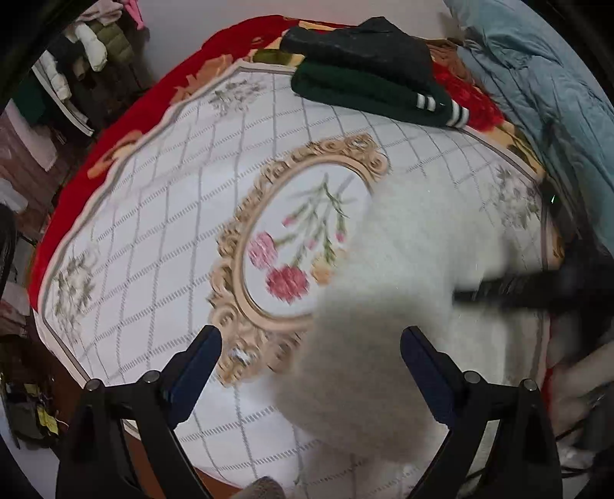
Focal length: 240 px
**Question:** how far is it the spot at (347, 237) to the spot at (126, 150)
Measure in millimetres.
**Answer:** 498 millimetres

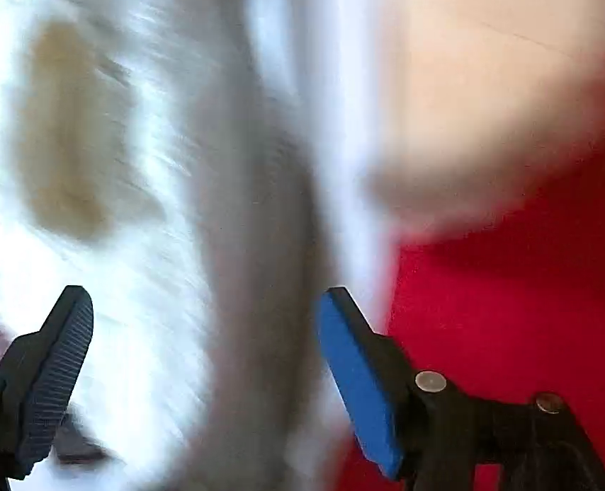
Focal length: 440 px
**Question:** how far is it the spot at (340, 355) to the spot at (530, 310)
Measure in millimetres.
**Answer:** 86 millimetres

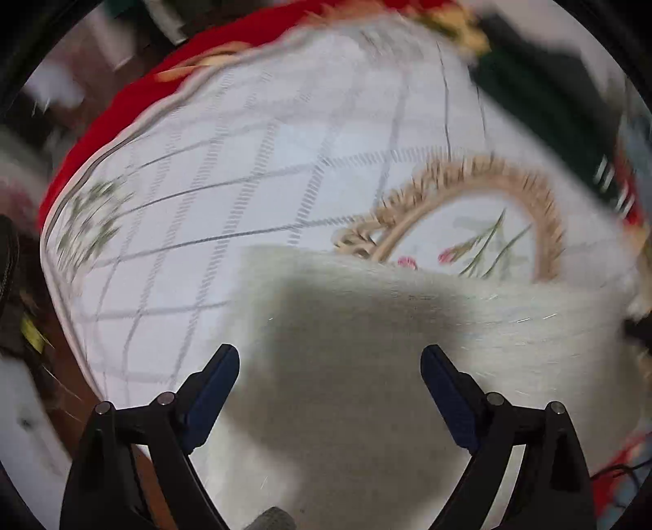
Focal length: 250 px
**Question:** how far is it the spot at (241, 204) to the spot at (302, 87)
Measure in millimetres.
**Answer:** 183 millimetres

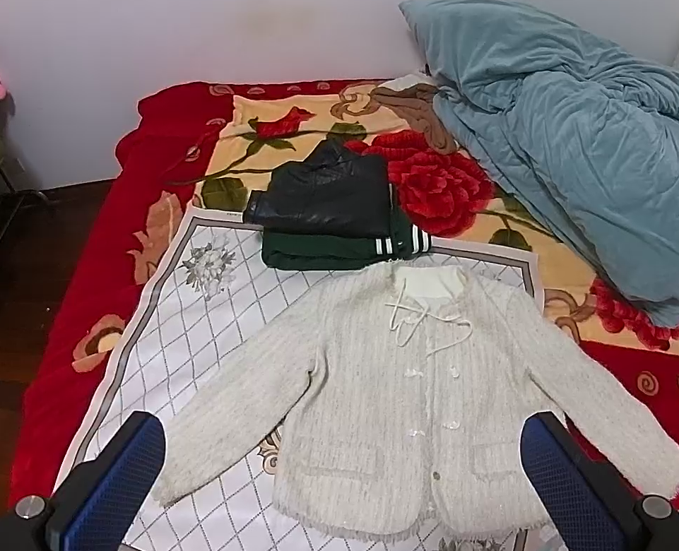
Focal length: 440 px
**Question:** how far is it the spot at (143, 60) to the spot at (646, 311)
Measure in millimetres.
**Answer:** 1803 millimetres

